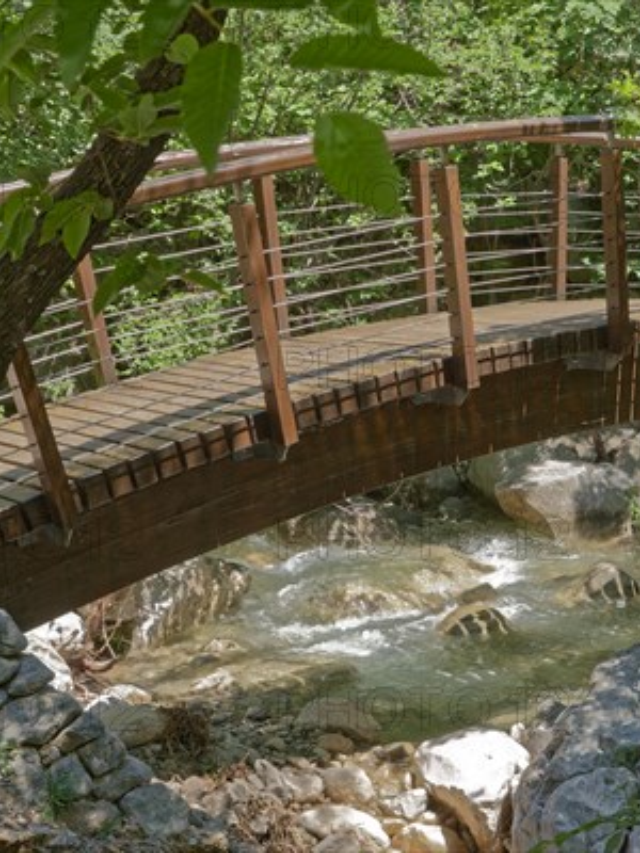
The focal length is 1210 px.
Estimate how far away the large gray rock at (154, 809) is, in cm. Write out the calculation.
Edges: (119, 807), (190, 807)
Actual size ≈ 24.6 cm
Apparent size = 190 - 119 = 71 px
Depth = focal length * actual size / apparent size = 1210 * 24.6 / 71 = 419.2 cm
